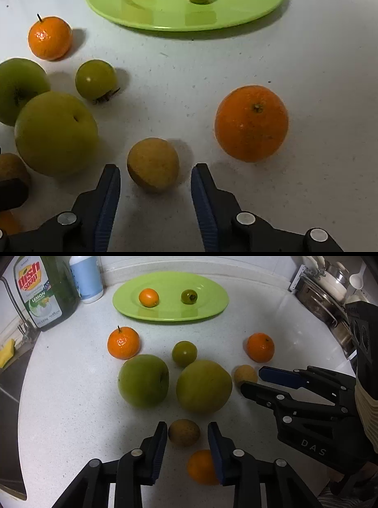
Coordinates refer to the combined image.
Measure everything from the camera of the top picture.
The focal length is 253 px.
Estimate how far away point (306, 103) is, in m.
0.158
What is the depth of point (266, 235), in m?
0.065
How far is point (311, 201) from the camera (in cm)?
11.9
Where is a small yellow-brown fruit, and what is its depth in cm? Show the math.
Location: (153, 164)
Edge pixels: (148, 138), (158, 193)
Size in pixels = √((158 - 148)² + (193 - 138)²) = 56 px
Physical size ≈ 3.0 cm
Distance from the camera = focal length × physical size / size in pixels = 253 × 3.0 / 56 = 13.6 cm
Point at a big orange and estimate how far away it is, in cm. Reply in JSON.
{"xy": [251, 123], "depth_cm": 12.0}
